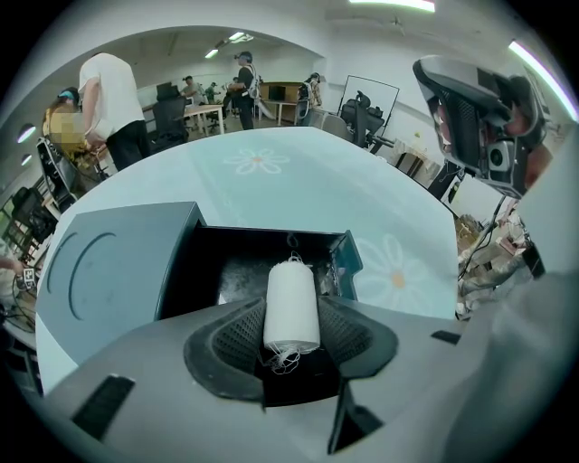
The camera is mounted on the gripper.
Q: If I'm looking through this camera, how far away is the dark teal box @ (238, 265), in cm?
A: Maybe 14.4 cm.
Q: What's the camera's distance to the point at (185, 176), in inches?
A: Roughly 9.5 in from the viewpoint.
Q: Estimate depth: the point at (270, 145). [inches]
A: Somewhere near 14.9 in.
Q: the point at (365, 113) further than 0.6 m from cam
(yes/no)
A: yes
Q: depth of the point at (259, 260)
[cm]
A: The depth is 15.1 cm.
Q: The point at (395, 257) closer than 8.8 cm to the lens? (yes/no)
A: no
